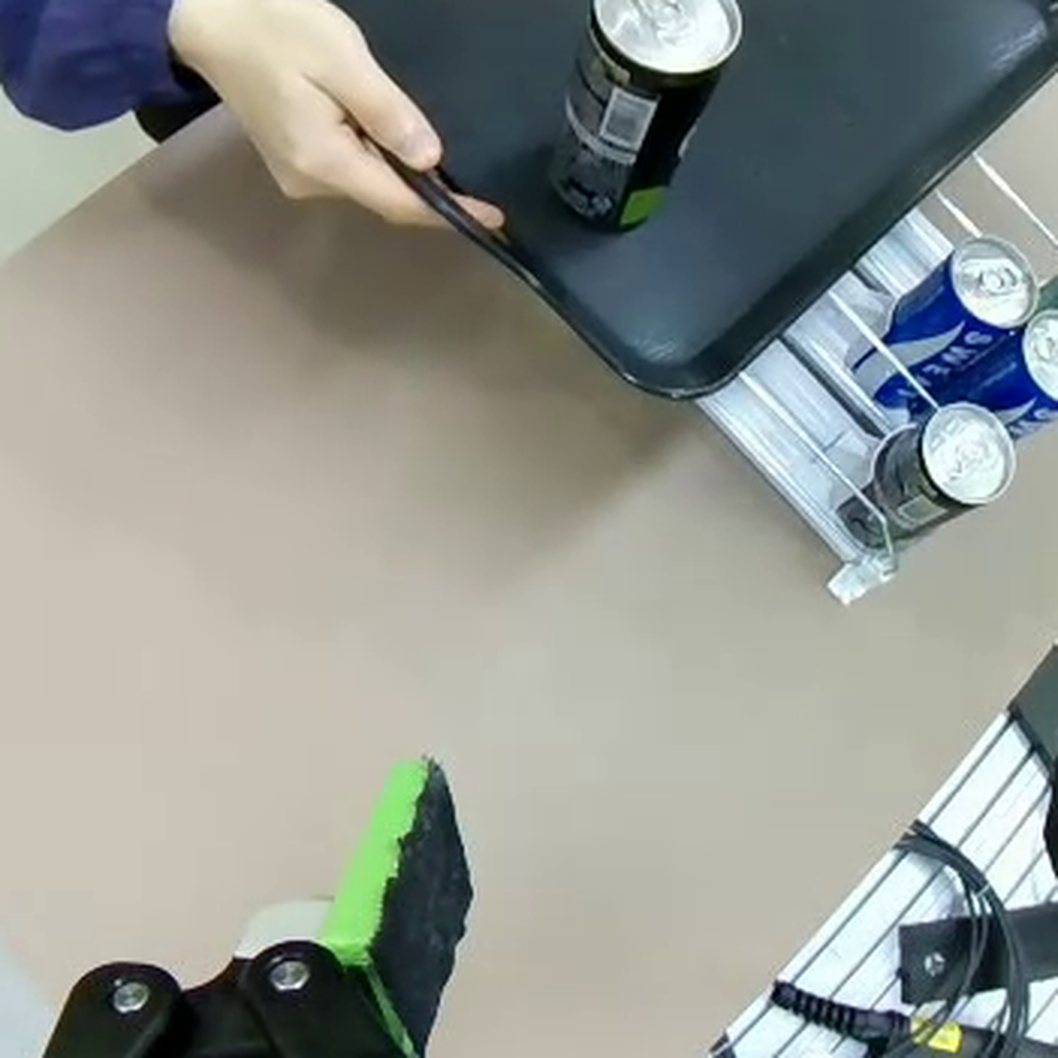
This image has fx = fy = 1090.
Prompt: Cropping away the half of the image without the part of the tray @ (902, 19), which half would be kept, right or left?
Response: Right.

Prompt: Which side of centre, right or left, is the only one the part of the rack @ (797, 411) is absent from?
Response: Left.

